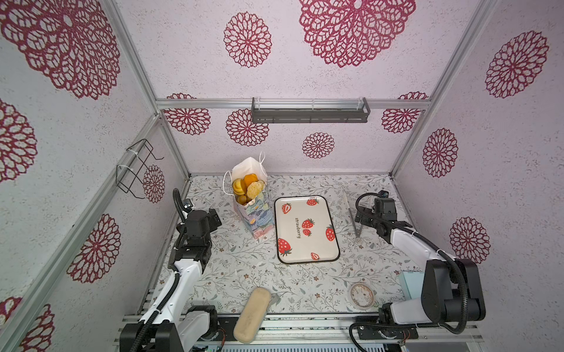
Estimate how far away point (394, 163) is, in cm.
123.7
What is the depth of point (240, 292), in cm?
83.9
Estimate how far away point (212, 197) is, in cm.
114.4
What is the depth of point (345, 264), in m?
0.912
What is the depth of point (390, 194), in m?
1.153
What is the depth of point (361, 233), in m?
0.998
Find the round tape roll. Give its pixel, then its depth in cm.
(361, 296), 83.2 cm
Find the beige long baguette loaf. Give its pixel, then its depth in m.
(257, 301), 0.792 m
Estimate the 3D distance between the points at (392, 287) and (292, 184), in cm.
66.3
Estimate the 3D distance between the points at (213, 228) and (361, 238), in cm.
64.1
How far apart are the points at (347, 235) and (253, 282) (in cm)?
46.0
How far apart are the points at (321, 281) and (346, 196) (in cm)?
47.1
